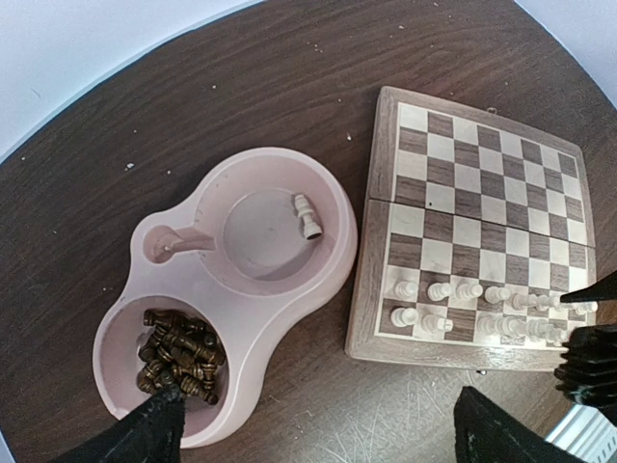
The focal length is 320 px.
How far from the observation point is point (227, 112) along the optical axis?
34.5 centimetres

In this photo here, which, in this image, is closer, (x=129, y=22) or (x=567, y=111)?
(x=129, y=22)

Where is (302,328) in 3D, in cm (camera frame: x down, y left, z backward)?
(8.0, 1.4, -28.9)

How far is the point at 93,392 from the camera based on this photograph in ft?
0.858

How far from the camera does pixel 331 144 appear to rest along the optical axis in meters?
0.337

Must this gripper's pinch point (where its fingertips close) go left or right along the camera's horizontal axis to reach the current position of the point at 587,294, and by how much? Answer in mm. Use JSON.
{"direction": "right", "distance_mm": 181}

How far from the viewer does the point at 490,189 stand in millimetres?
302

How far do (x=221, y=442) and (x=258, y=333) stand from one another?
130mm

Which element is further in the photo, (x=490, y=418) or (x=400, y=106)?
(x=400, y=106)

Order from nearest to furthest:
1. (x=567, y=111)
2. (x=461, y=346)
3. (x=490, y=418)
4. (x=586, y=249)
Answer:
1. (x=490, y=418)
2. (x=461, y=346)
3. (x=586, y=249)
4. (x=567, y=111)

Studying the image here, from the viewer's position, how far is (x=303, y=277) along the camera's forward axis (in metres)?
0.262

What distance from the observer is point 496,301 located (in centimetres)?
27.0

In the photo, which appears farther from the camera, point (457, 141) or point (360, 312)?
point (457, 141)

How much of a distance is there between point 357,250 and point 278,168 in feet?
0.346

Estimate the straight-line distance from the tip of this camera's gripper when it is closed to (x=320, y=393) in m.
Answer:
0.200

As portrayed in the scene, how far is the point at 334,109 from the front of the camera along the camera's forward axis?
34.9 centimetres

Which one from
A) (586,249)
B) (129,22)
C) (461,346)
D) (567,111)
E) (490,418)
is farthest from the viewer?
(567,111)

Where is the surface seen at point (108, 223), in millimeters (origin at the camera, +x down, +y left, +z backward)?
(-19, 230, -308)

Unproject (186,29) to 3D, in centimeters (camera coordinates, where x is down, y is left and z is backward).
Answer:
(-31.5, 19.5, -38.7)

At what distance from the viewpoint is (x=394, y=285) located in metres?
0.275

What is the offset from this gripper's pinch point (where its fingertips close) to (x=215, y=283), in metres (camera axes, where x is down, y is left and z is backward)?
(-0.020, 0.081, -0.154)

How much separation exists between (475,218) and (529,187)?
0.090m

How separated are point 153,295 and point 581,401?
0.940 ft

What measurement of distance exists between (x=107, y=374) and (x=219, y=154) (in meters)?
0.247

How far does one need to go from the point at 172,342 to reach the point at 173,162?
0.634 feet

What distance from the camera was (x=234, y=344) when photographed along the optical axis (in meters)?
0.235

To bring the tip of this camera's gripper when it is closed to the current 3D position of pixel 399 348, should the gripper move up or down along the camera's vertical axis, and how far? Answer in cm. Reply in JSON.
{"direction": "down", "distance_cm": 3.9}
